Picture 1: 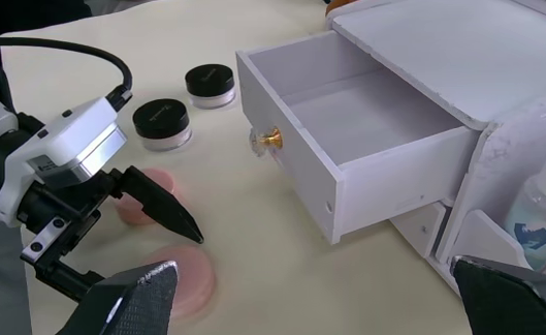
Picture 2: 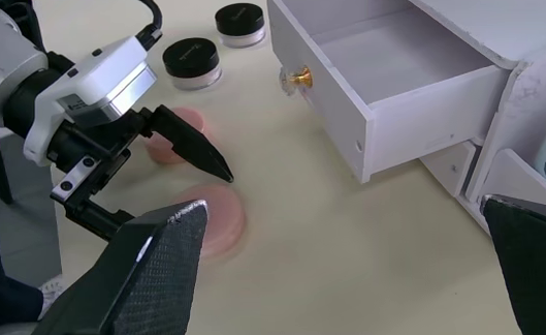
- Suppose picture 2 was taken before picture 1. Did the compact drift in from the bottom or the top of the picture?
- the top
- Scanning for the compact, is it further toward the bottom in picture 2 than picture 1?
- no
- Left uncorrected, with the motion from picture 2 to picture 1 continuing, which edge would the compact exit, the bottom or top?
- bottom
